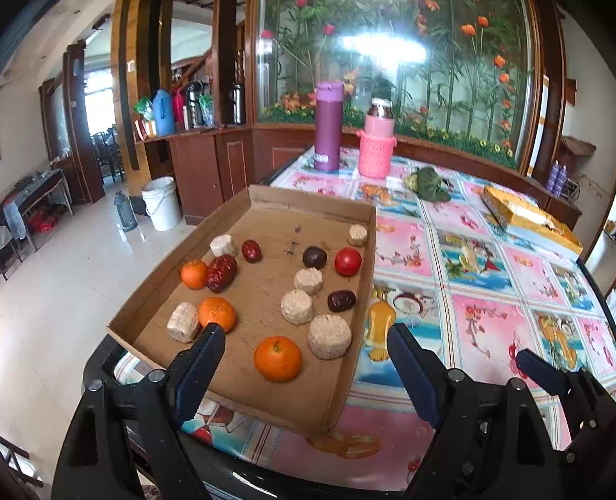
Prompt: What distance is the dark plum at (x=314, y=257) from the camera at?
Response: 0.263 metres.

Prompt: camera distance: the shallow cardboard tray at (x=307, y=198) less than the purple flask at (x=327, y=126)? (Y/N)
Response: Y.

Prompt: camera-to-point (x=370, y=113) minus camera-to-red tomato at (x=348, y=261)?
Response: 0.203 metres.

